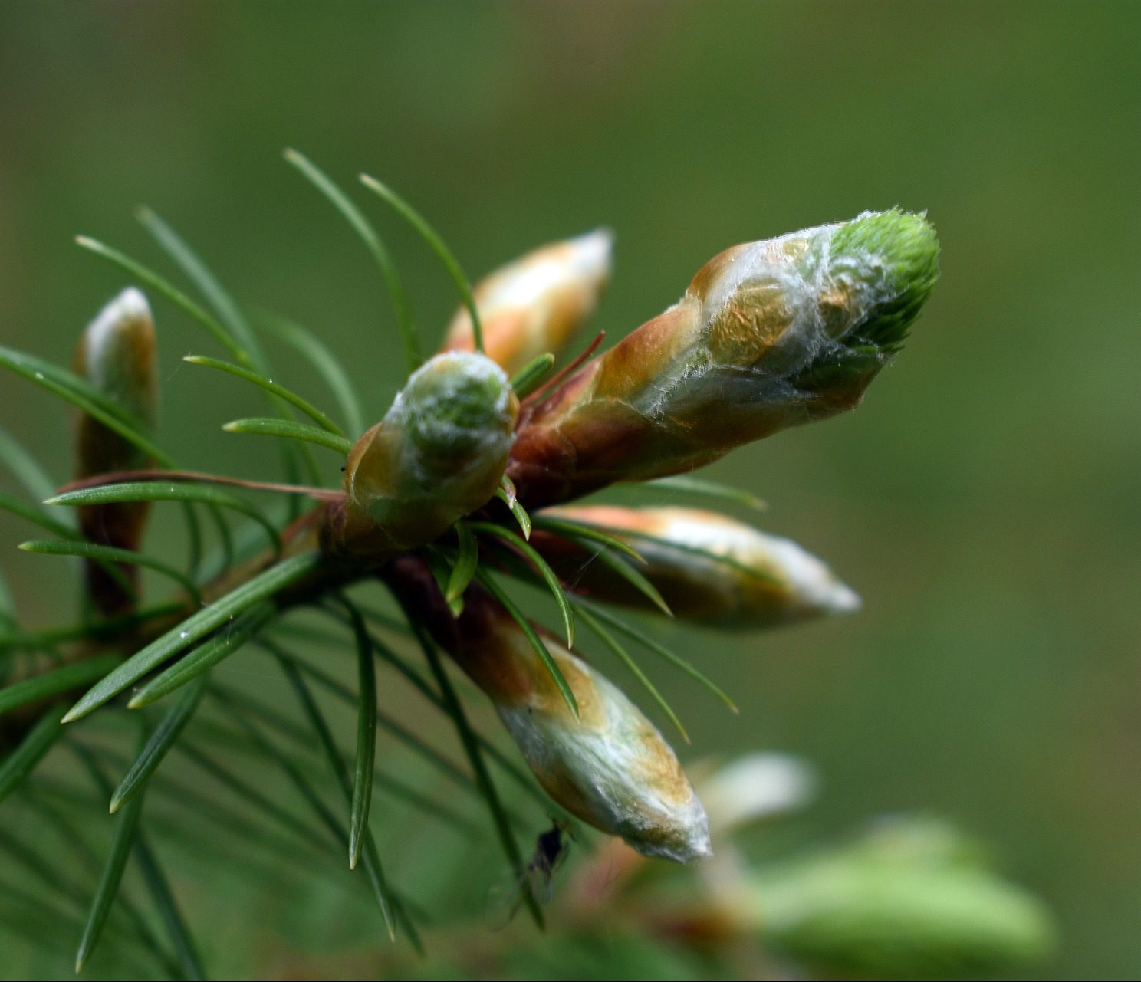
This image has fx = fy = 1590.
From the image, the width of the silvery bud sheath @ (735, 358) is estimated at 0.8 centimeters.
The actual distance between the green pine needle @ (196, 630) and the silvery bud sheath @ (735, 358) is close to 2.8 centimeters.
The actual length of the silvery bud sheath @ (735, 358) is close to 2.2 centimeters.
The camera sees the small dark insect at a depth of 8.6 centimeters.
